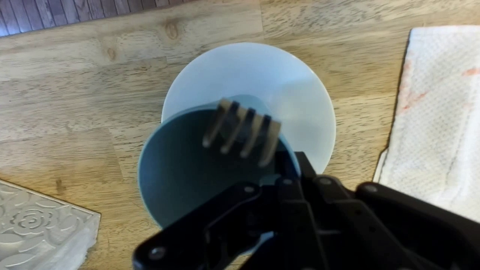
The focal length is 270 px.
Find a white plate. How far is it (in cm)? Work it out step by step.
Location: (242, 68)
Edges: (181, 72), (335, 123)
Apparent size = √((335 - 181)² + (123 - 72)²) = 162 px
True size ≈ 15.7 cm
Distance from the camera = focal length × true size / apparent size = 270 × 15.7 / 162 = 26.2 cm
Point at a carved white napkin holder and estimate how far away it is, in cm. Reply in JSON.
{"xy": [49, 228], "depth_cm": 29.5}
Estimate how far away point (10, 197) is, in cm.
31.9
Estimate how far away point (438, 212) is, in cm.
10.4
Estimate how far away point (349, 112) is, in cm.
27.3
